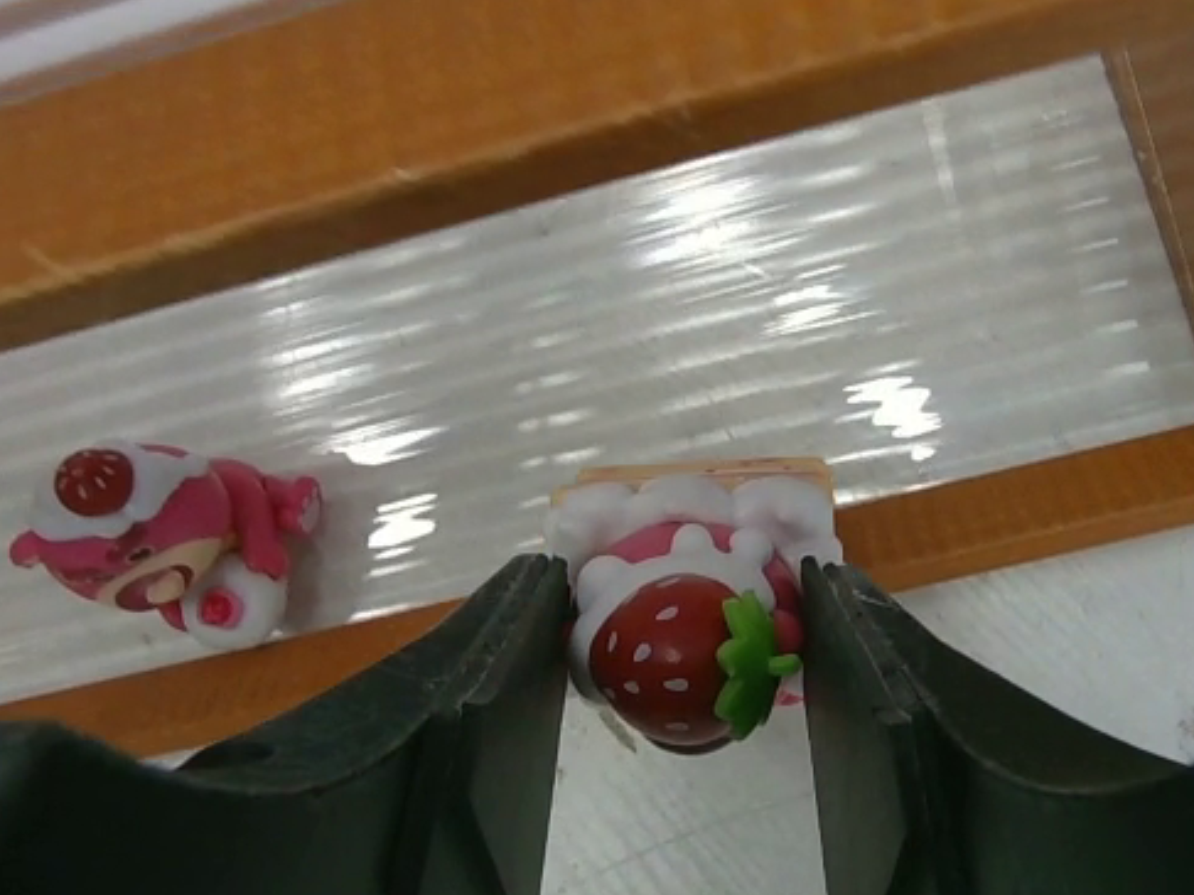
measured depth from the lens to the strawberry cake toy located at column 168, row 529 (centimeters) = 19
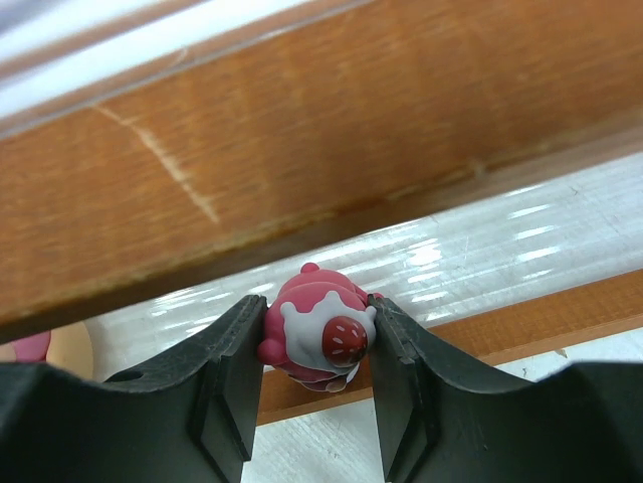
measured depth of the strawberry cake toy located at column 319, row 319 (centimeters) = 11
